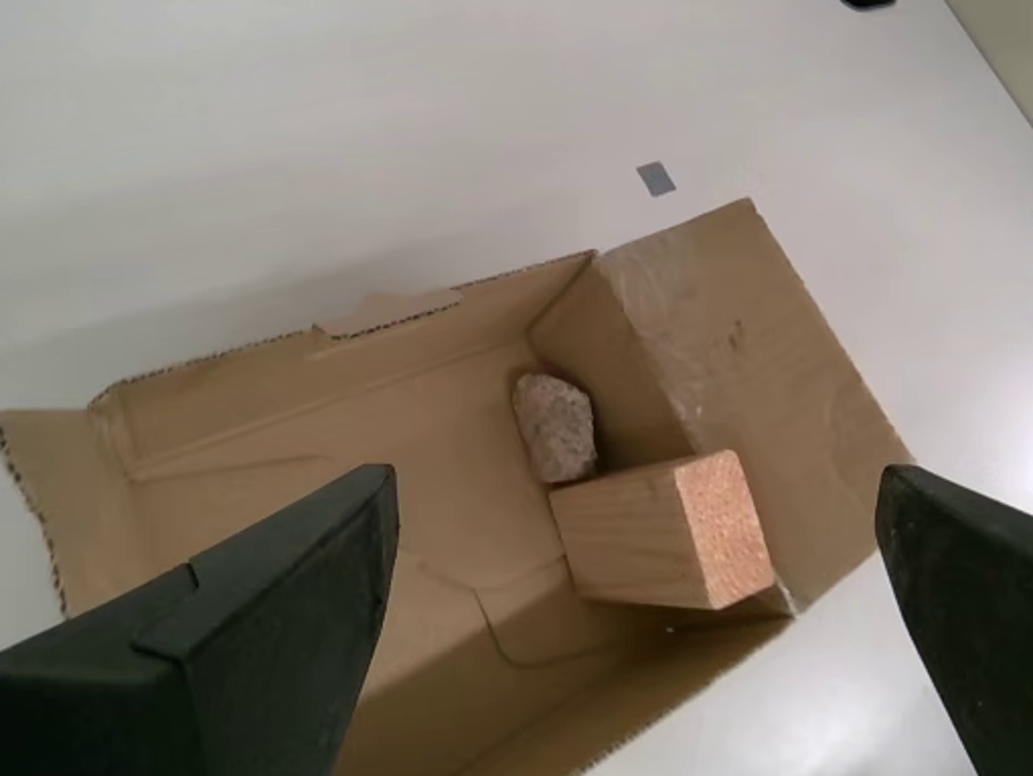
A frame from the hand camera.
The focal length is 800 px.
[INFO] viewer distance to the rock at x=555, y=416 (cm): 43
[INFO] length of the rock at x=555, y=416 (cm): 6
[INFO] Distance (the box at x=507, y=683, the wooden block at x=663, y=533) (cm): 13
[INFO] the rock at x=555, y=416 width estimate (cm): 4
[INFO] the box at x=507, y=683 or the wooden block at x=663, y=533 in front: wooden block
[INFO] the wooden block at x=663, y=533 - width (cm): 6
